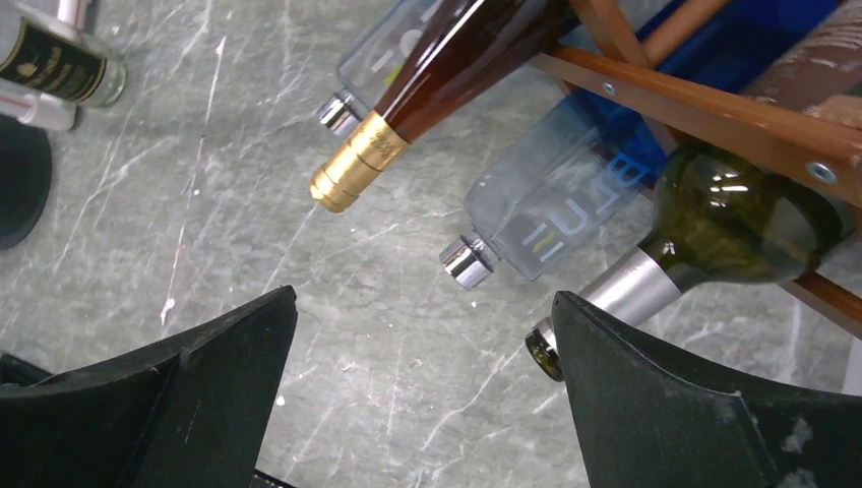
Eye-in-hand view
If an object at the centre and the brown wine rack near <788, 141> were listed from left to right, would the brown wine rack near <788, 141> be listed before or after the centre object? After.
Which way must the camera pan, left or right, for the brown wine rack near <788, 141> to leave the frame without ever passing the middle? Left.
